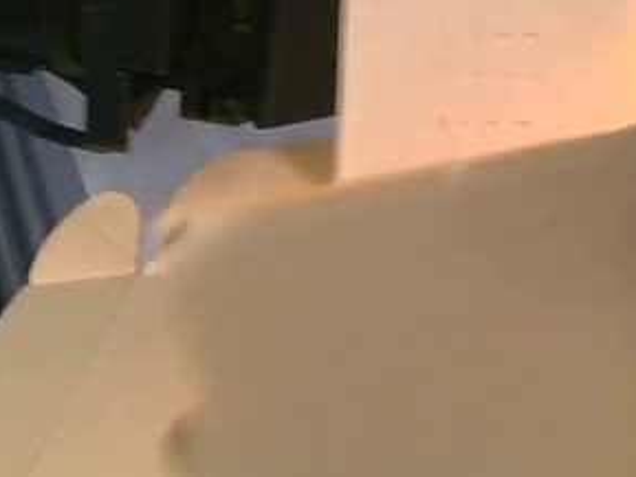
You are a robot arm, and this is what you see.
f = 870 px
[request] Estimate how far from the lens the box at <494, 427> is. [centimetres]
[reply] About 7.3 cm
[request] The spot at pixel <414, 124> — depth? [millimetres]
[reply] About 80 mm
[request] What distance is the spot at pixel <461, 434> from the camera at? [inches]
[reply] About 2.9 in
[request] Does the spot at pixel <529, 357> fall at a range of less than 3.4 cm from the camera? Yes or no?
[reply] No
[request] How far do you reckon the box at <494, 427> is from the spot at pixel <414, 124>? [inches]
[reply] About 1.1 in
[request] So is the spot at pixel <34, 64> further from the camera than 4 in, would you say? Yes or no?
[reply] Yes
